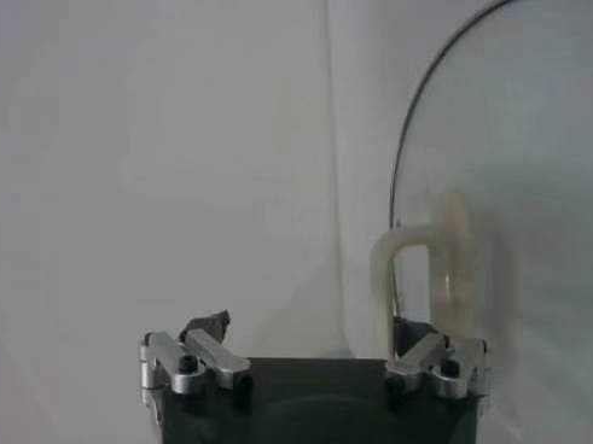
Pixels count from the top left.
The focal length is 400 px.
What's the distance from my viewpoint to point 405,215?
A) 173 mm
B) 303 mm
B
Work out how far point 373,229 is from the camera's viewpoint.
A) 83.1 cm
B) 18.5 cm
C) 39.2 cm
C
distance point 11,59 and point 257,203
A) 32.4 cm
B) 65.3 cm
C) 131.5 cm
A
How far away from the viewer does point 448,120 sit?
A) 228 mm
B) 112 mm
A
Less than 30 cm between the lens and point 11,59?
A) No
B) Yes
A
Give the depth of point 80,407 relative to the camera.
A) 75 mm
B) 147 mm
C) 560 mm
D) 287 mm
C
